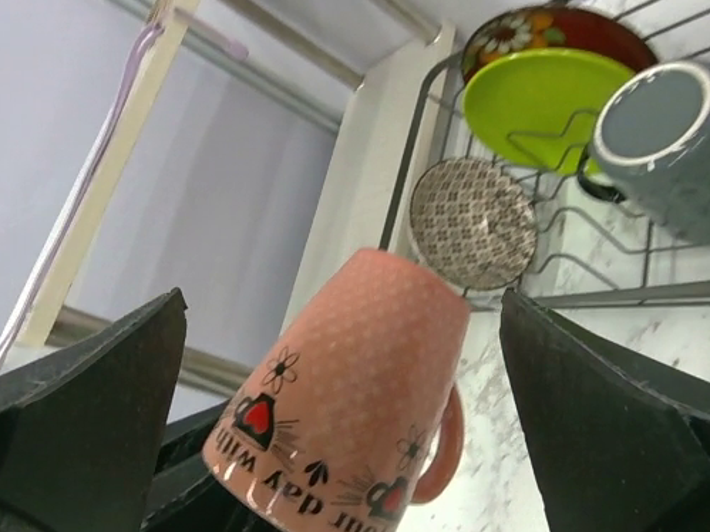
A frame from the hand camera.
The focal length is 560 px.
1. Wider than 4 cm? I mean the cup at (352, 413).
Yes
2. Roughly how long would you say the cup at (352, 413) is? Answer in a sentence.
The longest visible dimension of the cup at (352, 413) is 8.8 cm.
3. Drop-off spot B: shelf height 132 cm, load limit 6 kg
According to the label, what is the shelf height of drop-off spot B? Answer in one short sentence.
The shelf height of drop-off spot B is 132 cm.
4. i need the depth for the cup at (352, 413)
Answer in a sentence.
The photo places the cup at (352, 413) at a depth of 16.4 cm.
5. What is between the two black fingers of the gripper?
A pink mug
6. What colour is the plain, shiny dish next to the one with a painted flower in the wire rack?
Lime green
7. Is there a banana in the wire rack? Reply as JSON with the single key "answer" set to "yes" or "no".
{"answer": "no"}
